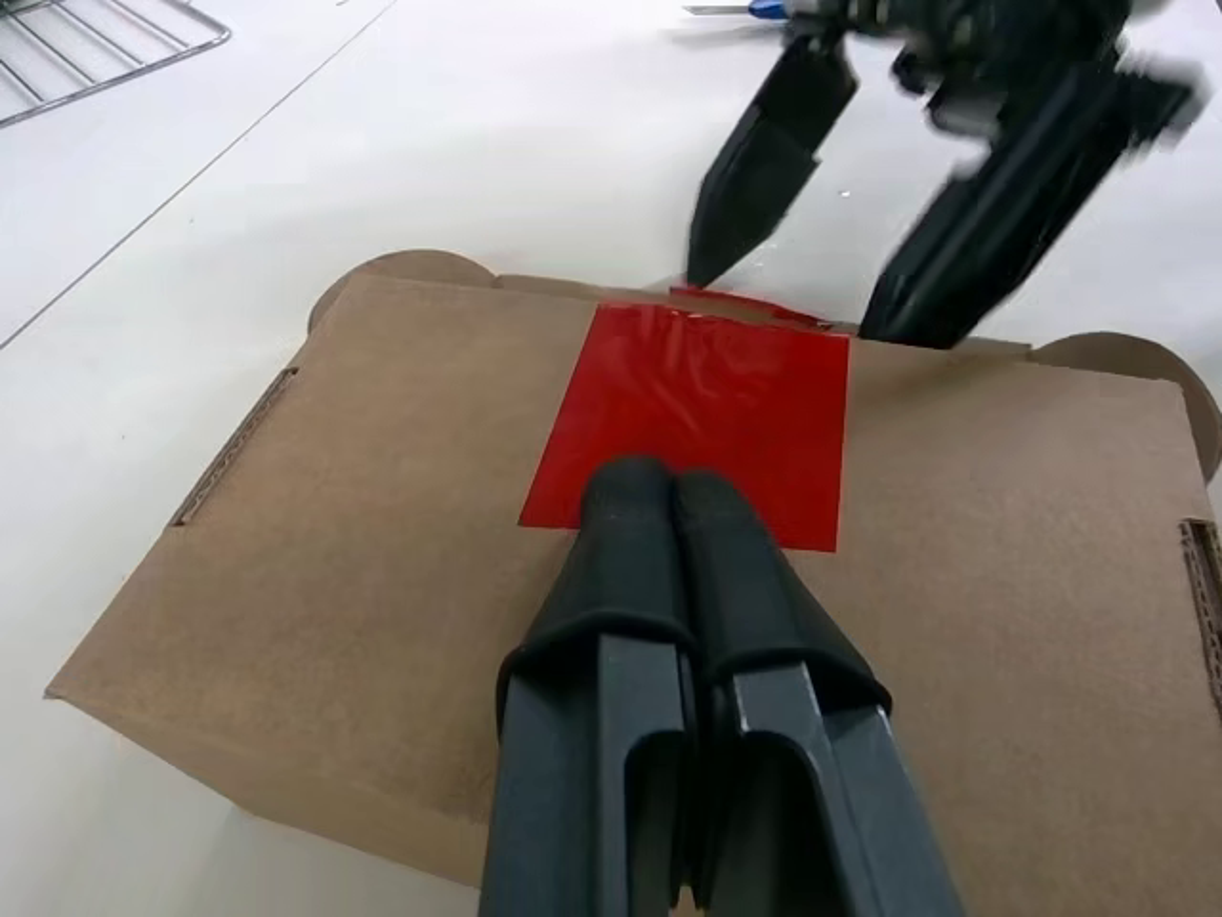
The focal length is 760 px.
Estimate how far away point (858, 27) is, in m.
0.18
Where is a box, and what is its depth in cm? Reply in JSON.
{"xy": [312, 631], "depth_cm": 10.1}
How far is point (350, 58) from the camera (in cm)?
40.2
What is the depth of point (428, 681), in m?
0.09
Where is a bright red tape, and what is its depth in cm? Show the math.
Location: (736, 400)
Edge pixels: (559, 413), (843, 437)
Size in pixels = √((843 - 559)² + (437 - 413)²) = 285 px
Real size ≈ 4.5 cm
Distance = focal length · real size / size in pixels = 760 · 4.5 / 285 = 12.0 cm
